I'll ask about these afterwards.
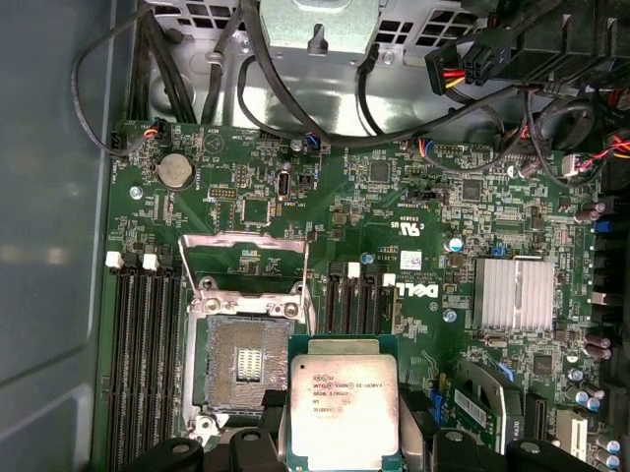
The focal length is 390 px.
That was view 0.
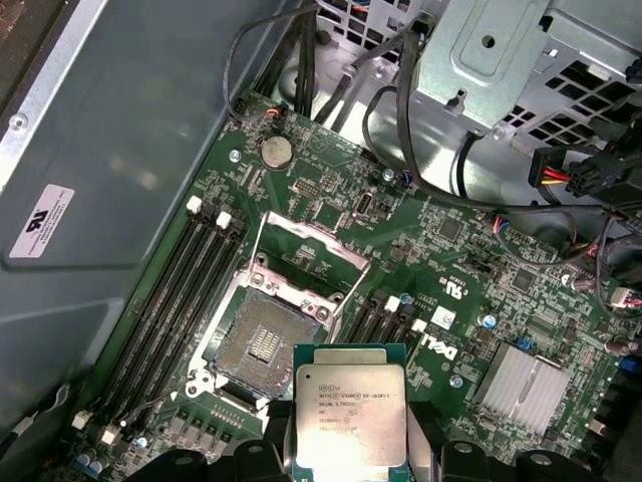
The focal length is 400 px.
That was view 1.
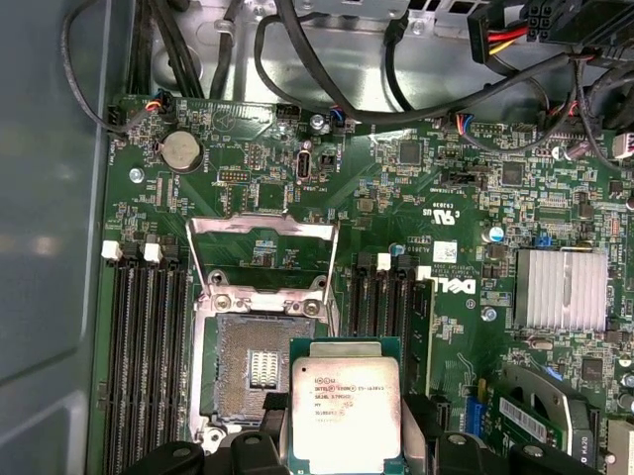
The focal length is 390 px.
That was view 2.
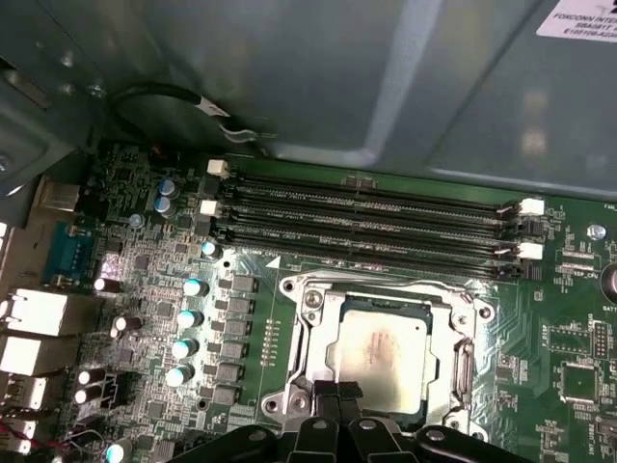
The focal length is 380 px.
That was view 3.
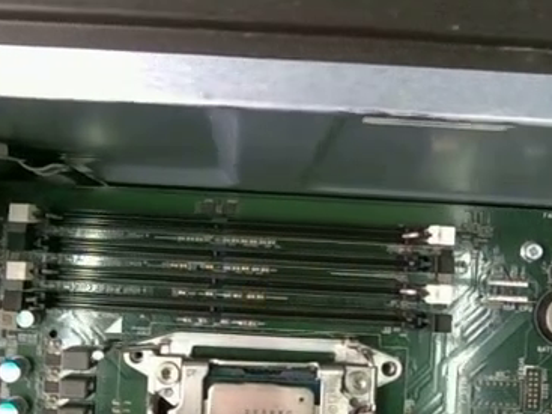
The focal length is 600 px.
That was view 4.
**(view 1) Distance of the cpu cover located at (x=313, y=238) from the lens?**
0.258 meters

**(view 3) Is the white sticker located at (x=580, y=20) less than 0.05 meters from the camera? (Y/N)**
N

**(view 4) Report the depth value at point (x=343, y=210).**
0.225 meters

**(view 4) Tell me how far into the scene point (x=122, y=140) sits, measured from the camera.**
0.165 meters

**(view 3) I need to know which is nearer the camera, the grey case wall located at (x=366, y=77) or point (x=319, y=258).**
the grey case wall located at (x=366, y=77)

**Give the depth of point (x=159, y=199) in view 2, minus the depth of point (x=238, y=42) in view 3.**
0.090 meters

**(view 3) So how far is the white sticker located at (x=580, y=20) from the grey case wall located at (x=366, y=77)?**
0.058 meters

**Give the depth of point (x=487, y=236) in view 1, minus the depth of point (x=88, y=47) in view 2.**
0.072 meters

